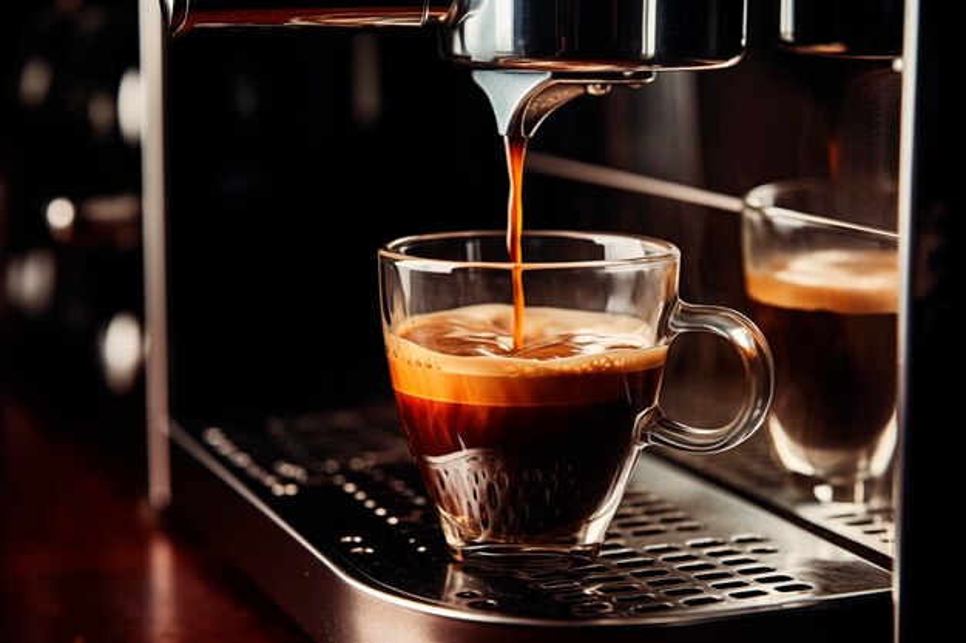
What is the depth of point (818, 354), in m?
0.647
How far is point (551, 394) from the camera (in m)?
0.609
